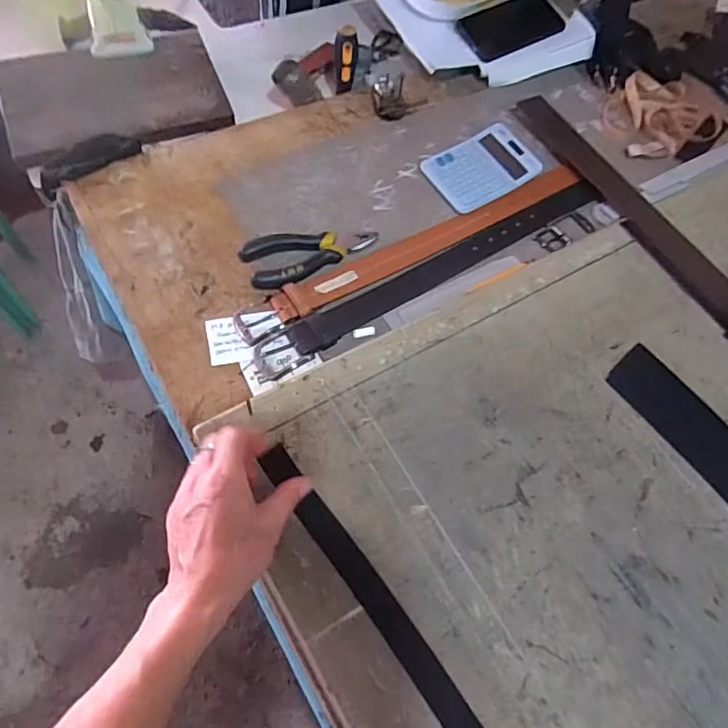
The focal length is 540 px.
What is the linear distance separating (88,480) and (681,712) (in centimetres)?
121.4

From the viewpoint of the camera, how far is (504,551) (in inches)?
18.58

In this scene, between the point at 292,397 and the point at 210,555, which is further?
the point at 292,397

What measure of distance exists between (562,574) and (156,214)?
0.569 m

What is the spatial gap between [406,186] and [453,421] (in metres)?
0.329

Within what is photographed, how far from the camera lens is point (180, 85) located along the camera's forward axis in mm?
741

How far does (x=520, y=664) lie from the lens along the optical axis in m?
0.432

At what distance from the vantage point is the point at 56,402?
51.95 inches

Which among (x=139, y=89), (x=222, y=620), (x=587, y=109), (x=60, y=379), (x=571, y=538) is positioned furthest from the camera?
(x=60, y=379)

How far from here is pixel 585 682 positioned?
430mm

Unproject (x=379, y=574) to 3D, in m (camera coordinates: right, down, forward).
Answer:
(0.013, 0.178, 0.453)

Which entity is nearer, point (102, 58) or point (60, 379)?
point (102, 58)

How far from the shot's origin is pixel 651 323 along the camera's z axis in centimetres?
60.0

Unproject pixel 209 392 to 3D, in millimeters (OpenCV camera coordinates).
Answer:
(-153, 28, 532)

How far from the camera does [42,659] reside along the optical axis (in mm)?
1082

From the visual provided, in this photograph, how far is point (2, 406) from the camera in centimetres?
131.4

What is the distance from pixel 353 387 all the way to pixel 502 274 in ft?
0.762

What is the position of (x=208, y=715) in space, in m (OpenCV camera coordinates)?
(-0.310, 0.700, 1.071)

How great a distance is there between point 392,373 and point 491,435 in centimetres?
11.4

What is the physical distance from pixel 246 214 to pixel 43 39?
0.509 meters

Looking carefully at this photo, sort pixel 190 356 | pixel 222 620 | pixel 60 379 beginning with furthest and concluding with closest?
pixel 60 379, pixel 190 356, pixel 222 620

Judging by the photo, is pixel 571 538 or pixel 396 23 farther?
pixel 396 23

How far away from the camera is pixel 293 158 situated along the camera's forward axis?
689 millimetres
